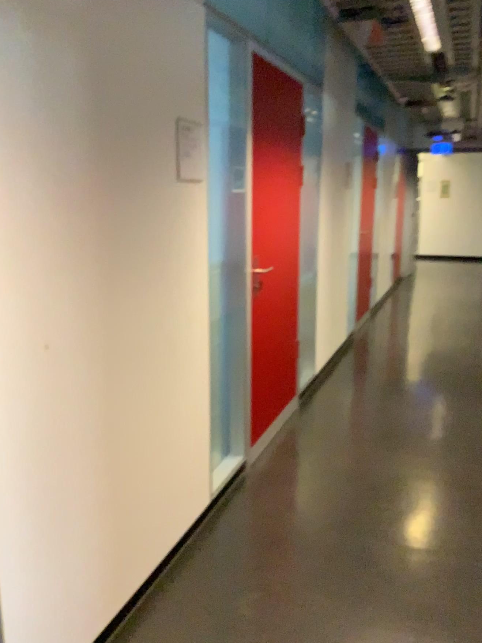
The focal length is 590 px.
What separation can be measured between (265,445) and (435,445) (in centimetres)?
99

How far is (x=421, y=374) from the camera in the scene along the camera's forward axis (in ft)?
15.8

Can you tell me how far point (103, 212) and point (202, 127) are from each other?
0.78m

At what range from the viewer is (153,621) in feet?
6.70

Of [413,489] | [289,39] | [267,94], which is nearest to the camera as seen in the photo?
[413,489]

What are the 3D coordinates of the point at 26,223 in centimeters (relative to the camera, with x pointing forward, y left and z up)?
(141, 51, 23)

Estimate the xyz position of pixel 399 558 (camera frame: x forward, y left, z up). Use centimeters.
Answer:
(239, -64, -95)

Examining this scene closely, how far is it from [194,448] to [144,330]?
0.70 metres

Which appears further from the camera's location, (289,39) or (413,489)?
(289,39)

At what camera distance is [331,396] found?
4.41 meters

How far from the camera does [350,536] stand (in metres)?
2.54

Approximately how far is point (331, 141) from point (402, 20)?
98 centimetres

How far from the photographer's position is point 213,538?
8.29 ft

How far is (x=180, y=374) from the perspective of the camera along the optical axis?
231 cm

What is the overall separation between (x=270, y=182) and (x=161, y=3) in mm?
1190

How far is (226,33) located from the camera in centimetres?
276

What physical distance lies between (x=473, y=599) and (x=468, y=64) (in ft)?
11.6

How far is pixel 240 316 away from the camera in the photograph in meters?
3.08

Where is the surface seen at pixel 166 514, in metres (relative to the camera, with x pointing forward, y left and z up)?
(2.28, 0.28, -0.74)

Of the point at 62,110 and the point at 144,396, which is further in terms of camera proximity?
the point at 144,396

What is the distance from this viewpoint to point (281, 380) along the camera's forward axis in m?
3.33

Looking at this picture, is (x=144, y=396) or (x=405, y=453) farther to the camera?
(x=405, y=453)

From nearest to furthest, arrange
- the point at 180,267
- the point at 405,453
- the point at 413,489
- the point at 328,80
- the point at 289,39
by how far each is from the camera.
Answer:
the point at 180,267 → the point at 413,489 → the point at 405,453 → the point at 328,80 → the point at 289,39
